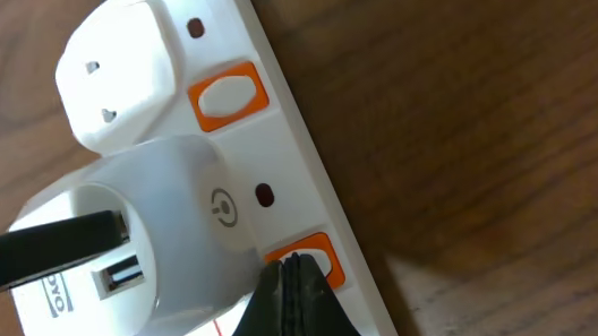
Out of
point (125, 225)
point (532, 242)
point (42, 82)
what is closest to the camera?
point (125, 225)

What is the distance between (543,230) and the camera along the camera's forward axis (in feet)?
0.340

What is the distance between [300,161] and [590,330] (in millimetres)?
88

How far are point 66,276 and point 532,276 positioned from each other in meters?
0.121

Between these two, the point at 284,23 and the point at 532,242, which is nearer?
the point at 532,242

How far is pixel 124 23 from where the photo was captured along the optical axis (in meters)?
0.112

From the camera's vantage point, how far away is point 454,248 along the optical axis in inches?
4.38

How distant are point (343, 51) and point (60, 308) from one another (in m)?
0.107

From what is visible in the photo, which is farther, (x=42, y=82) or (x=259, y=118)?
(x=42, y=82)

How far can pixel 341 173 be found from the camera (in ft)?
0.398

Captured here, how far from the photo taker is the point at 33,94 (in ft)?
0.555

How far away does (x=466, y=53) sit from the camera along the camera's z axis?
0.107 metres

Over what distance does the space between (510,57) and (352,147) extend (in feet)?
0.165

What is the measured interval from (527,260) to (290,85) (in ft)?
0.286

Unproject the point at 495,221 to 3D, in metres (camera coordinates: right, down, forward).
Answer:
(0.055, 0.015, 0.107)

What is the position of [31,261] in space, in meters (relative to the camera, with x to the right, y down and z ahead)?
(-0.046, 0.016, 0.061)

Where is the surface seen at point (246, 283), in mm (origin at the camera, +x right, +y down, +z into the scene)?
(-13, 27, 87)

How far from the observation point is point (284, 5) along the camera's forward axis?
12.4cm

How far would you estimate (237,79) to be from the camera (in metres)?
0.108

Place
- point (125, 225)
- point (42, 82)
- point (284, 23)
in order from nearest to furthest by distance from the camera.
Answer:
point (125, 225)
point (284, 23)
point (42, 82)

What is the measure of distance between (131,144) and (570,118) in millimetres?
127

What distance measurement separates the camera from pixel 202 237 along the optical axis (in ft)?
0.258

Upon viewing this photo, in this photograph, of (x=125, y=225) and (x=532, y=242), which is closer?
(x=125, y=225)
